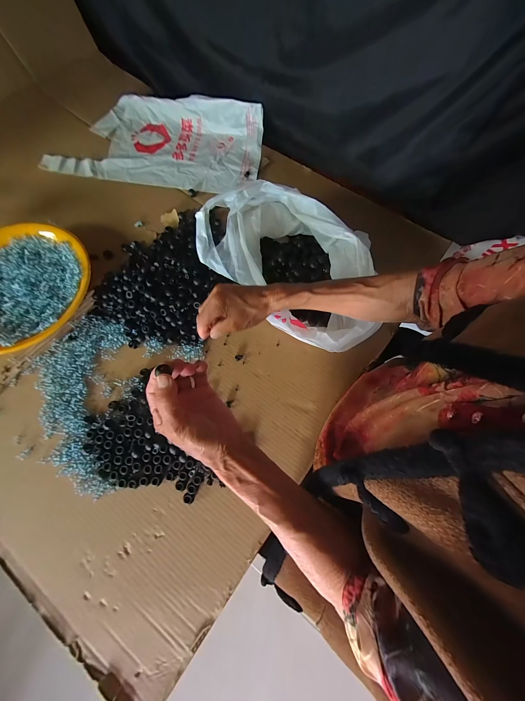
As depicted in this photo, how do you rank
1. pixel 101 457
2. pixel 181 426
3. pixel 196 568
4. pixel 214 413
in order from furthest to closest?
pixel 101 457 > pixel 196 568 > pixel 214 413 > pixel 181 426

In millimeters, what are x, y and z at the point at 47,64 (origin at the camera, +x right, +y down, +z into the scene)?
(-517, -688, 599)

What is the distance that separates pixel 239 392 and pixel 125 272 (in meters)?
0.29

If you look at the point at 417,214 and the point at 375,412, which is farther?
the point at 417,214

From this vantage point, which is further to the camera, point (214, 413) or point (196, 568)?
point (196, 568)

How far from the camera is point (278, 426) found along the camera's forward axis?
0.39 metres

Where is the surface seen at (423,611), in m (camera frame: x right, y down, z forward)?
(0.091, 0.148, 0.141)

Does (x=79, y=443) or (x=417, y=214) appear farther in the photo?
(x=417, y=214)

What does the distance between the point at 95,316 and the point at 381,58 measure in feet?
2.03

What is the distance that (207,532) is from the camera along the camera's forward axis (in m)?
0.34

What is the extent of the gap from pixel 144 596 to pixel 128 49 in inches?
44.16

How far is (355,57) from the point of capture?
39.8 centimetres

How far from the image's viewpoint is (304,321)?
0.44 m

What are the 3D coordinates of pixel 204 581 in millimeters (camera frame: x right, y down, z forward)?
(-76, 302, 325)

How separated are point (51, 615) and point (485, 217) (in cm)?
84.8

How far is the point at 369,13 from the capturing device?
1.178ft

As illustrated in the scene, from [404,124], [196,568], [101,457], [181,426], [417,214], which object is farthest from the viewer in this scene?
[417,214]

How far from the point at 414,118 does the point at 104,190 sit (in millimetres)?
585

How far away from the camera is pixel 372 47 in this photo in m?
0.38

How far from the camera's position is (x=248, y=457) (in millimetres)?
267

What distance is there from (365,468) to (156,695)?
14.81 inches

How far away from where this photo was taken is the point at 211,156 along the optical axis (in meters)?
0.56

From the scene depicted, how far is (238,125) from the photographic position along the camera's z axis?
1.834ft
